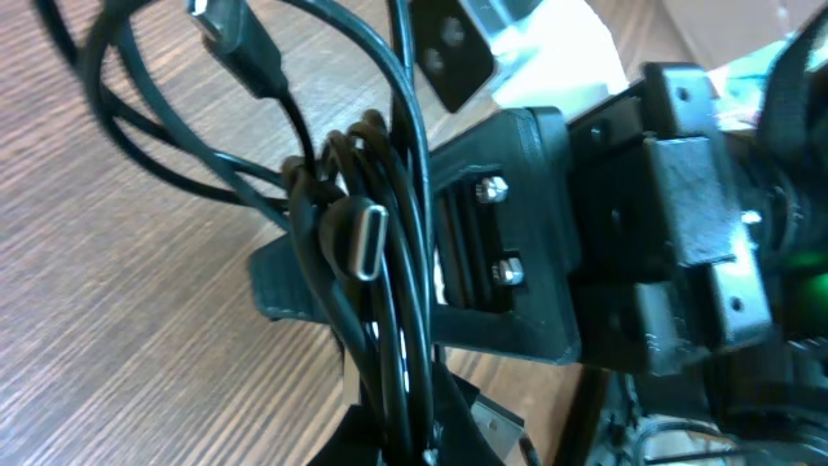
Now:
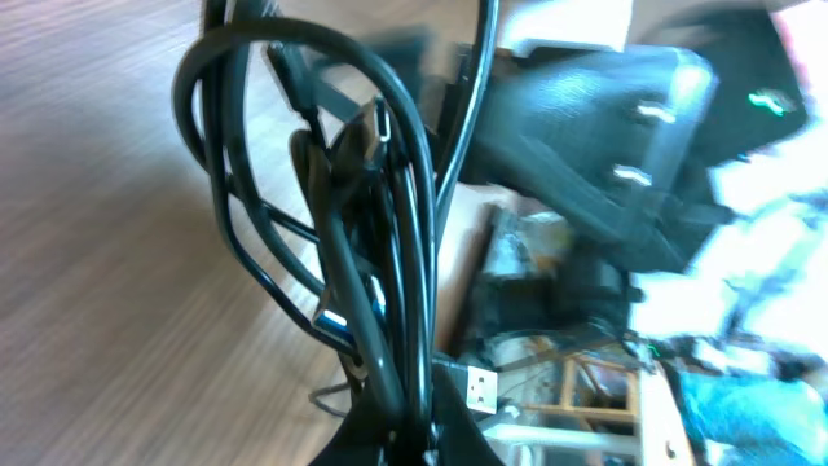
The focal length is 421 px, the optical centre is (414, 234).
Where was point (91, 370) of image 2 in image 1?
out of view
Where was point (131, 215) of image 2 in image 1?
[144, 339]
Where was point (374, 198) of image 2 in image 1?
moved
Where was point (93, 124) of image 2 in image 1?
[101, 244]
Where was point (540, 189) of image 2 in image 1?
moved
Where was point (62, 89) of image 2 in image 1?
[67, 214]
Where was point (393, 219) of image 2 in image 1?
moved
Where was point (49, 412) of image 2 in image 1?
out of view
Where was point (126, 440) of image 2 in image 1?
out of view
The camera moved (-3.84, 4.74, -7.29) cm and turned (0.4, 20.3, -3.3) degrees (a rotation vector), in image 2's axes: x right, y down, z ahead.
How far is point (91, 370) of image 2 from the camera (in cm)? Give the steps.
Match in image 1: out of view, so can't triangulate
Depth by eye ≈ 18.0 cm
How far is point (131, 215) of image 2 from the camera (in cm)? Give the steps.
Match in image 1: (144, 339)
Lens distortion: small
Corrected for the turn = (144, 339) rotated by (-0.4, -20.3, 3.3) degrees = (-155, 358)
Parallax in x = -155 − 131 = -286 px
Pixels from centre = -155 − 414 = -569 px
Depth = (focal length × move right − pixels from centre × move ahead) ÷ parallax = (421 × (-3.84) − (-569) × (-7.29)) ÷ (-286) = (-1616.64 − 4148.01) ÷ (-286) = -5764.65 ÷ (-286) = 20.2 cm
